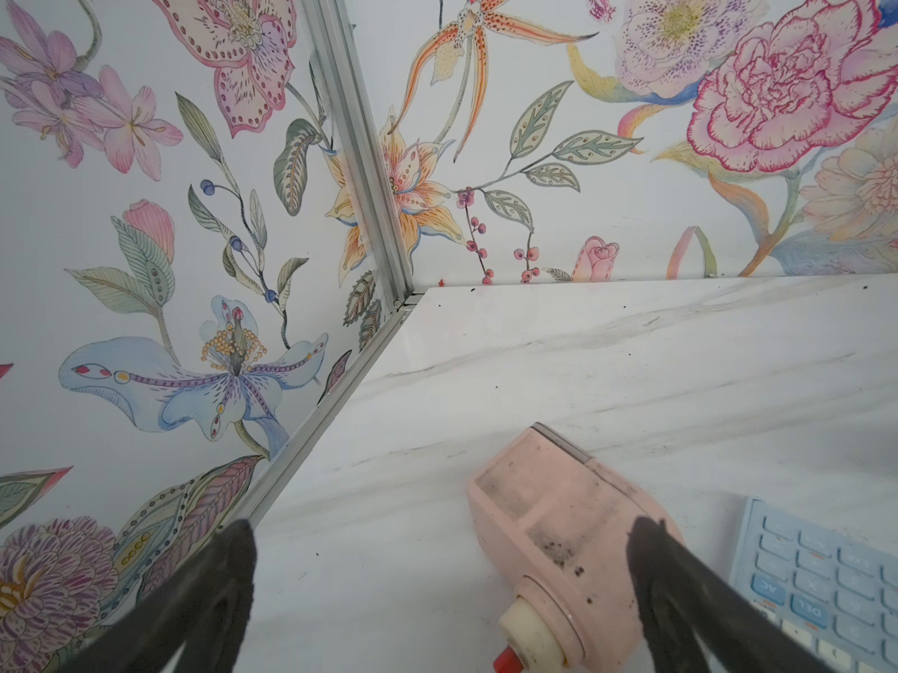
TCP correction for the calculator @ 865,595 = Right by 0.171 meters, down by 0.072 meters
